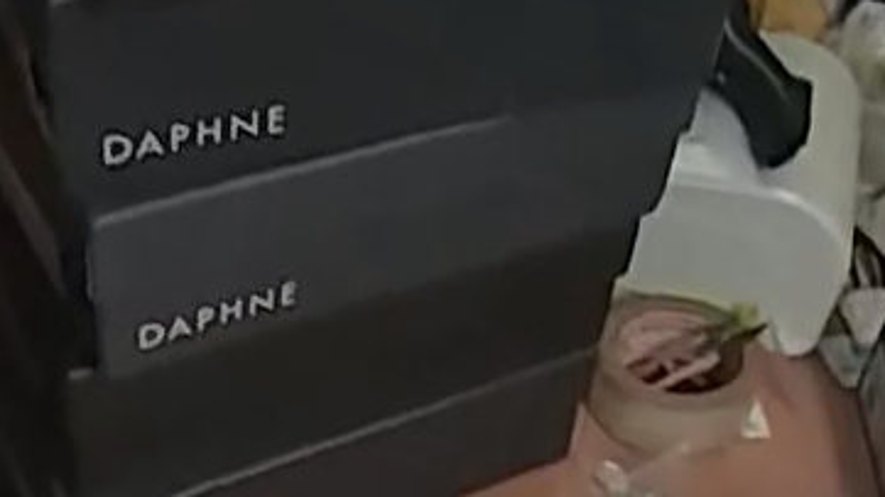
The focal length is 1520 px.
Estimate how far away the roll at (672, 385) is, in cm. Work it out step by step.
Edges: (588, 393), (755, 392)
True size: about 10.1 cm
Size in the image = sqrt((755 - 588)^2 + (393 - 392)^2) = 167 px
Depth = focal length * true size / size in the image = 1520 * 10.1 / 167 = 91.9 cm
